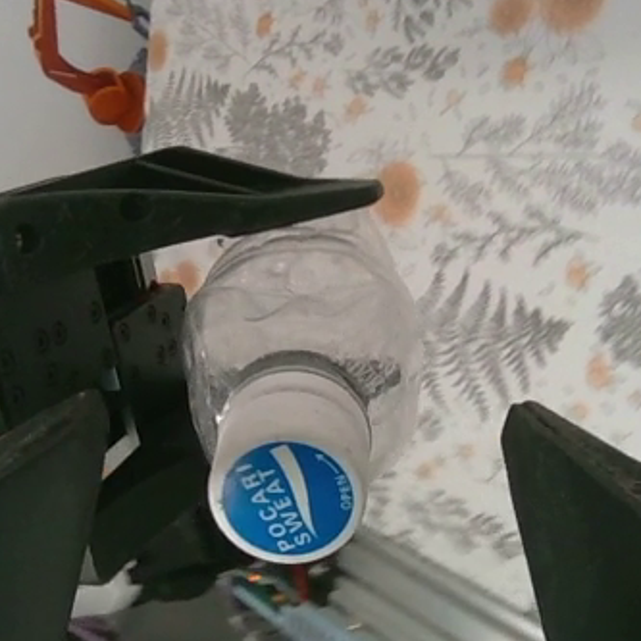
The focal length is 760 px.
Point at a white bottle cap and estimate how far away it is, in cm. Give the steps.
Pixel: (293, 461)
Endpoints: (273, 560), (311, 369)
Size in pixels = sqrt((311 - 273)^2 + (560 - 369)^2) = 195 px
True size: about 3.7 cm
Distance = focal length * true size / size in pixels = 760 * 3.7 / 195 = 14.4 cm
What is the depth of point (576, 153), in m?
0.442
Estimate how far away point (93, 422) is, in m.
0.140
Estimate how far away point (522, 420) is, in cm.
13.6
